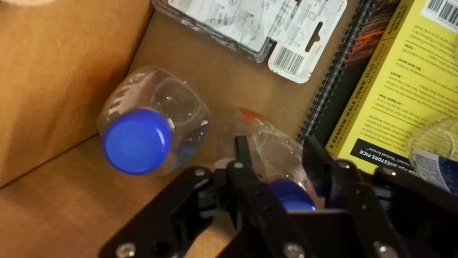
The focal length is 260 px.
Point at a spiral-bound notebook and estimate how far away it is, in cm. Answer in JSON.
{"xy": [373, 17], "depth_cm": 28.5}
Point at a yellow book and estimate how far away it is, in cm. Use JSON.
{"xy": [404, 96], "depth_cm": 27.4}
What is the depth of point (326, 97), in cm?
30.0
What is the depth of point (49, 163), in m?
0.195
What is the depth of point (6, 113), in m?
0.127
